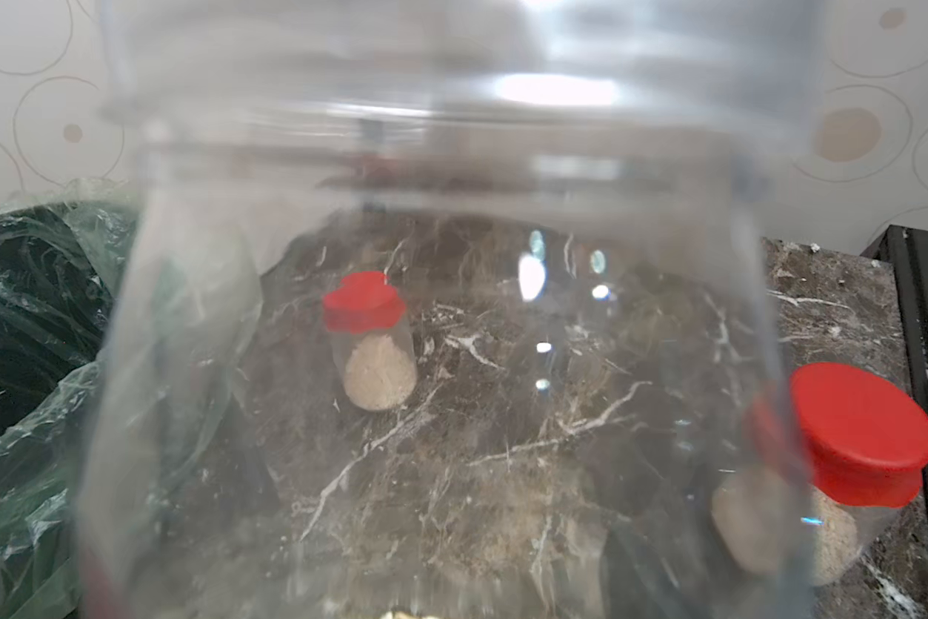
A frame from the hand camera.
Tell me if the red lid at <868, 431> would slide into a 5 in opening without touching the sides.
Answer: yep
